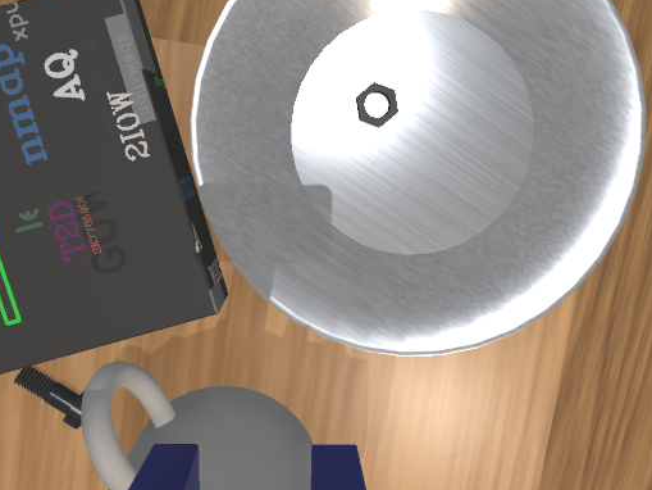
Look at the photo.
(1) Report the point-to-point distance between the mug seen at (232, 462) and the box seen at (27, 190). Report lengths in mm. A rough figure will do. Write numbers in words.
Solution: one hundred twenty-eight millimetres
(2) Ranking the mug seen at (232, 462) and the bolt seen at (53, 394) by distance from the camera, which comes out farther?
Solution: the bolt
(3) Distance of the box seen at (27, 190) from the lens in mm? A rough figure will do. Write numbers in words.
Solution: two hundred sixty-three millimetres
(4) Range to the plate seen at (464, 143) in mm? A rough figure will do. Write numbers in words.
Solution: two hundred ninety-four millimetres
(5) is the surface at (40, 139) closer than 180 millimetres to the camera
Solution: no
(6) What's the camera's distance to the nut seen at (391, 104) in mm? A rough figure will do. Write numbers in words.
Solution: two hundred eighty-two millimetres
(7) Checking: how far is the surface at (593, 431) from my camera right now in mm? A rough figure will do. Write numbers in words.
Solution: three hundred twenty-one millimetres
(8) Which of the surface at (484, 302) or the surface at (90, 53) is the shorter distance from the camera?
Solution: the surface at (90, 53)
